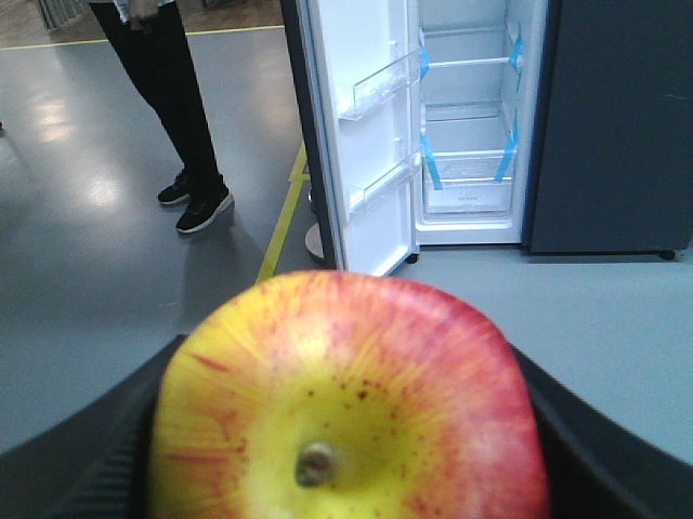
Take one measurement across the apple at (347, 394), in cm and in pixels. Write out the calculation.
Actual span ≈ 6.0 cm
Endpoints: (160, 394), (526, 394)
Apparent span = 526 − 160 = 366 px
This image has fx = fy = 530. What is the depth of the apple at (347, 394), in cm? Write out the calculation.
Depth = focal length × actual span / apparent span = 530 × 6.0 / 366 = 8.7 cm
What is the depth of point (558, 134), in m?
1.494
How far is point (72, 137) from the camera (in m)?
3.068
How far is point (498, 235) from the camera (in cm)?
180.9
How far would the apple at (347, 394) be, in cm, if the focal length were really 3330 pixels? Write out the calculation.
Depth = focal length × actual span / apparent span = 3330 × 6.0 / 366 = 54.6 cm
